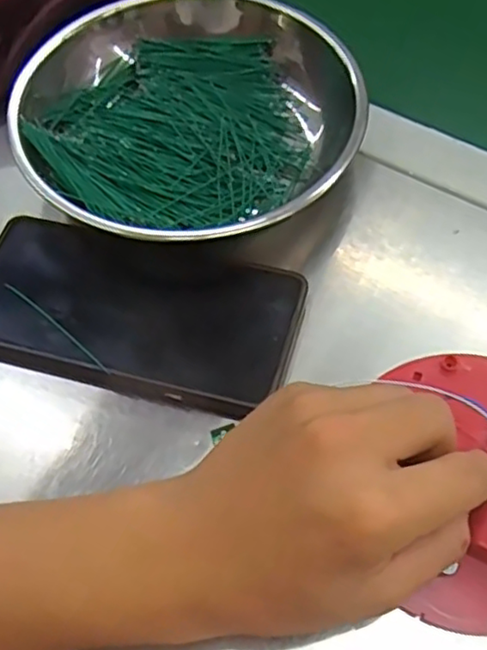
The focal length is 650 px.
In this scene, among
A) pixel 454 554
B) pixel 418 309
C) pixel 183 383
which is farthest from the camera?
pixel 418 309

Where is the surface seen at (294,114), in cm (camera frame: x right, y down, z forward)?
(3.2, -12.9, 41.2)

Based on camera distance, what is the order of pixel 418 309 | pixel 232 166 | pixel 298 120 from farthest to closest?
pixel 298 120
pixel 232 166
pixel 418 309

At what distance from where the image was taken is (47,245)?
13.90 inches

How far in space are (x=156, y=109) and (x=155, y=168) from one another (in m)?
0.054

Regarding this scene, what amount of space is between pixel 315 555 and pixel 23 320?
194mm

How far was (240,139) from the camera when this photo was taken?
378 mm

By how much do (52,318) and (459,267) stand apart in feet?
0.691

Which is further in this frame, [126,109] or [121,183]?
[126,109]

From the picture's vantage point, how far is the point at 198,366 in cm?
30.3

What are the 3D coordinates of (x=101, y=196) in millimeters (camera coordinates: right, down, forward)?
(-73, -66, 348)

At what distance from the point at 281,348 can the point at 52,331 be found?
11.1 cm

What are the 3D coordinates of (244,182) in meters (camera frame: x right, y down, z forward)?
(0.001, -0.077, 0.363)

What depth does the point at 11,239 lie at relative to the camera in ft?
1.153

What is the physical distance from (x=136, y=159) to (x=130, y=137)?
0.019 m

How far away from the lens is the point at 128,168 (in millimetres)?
358

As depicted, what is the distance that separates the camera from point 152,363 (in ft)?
1.005

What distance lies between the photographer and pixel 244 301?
1.061 ft

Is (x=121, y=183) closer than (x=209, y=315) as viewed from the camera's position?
No

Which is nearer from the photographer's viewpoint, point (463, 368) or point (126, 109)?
point (463, 368)

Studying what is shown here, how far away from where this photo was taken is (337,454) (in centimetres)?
20.1

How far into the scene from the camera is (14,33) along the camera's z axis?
0.412 m
